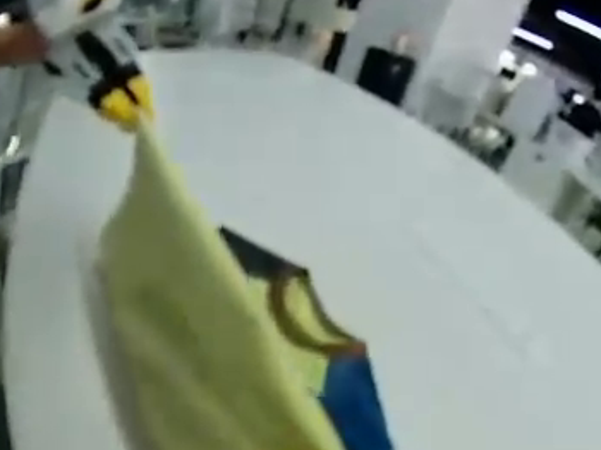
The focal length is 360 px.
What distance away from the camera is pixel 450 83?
2568mm

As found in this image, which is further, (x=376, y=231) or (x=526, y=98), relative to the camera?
(x=526, y=98)

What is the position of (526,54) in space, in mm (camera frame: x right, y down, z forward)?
(3823, -3384, 5113)

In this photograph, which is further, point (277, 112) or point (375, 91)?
point (375, 91)

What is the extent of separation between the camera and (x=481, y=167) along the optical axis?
102.4 cm

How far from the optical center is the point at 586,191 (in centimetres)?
222.8

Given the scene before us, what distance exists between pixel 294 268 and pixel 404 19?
2875 mm

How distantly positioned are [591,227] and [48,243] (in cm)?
351.8

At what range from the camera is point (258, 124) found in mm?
824

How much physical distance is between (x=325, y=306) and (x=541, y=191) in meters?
2.23

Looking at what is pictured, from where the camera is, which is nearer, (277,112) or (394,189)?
(394,189)

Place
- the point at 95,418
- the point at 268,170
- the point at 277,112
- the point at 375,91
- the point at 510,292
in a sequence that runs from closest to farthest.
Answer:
the point at 95,418
the point at 510,292
the point at 268,170
the point at 277,112
the point at 375,91

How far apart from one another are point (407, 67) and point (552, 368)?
263.8 cm

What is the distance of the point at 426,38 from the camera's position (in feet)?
7.99

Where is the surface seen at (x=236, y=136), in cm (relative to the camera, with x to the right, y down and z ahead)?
(-13.7, -19.0, 74.4)

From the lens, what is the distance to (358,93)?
4.520ft

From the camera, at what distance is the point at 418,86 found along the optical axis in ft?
8.66

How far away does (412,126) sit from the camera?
1.18 m

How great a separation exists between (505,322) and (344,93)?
1093 millimetres

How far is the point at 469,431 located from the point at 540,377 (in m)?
0.17

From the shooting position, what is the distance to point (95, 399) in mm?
247

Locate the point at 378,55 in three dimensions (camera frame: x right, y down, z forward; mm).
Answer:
(554, -1359, 2579)

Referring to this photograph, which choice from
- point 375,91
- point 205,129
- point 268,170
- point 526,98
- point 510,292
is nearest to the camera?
point 510,292
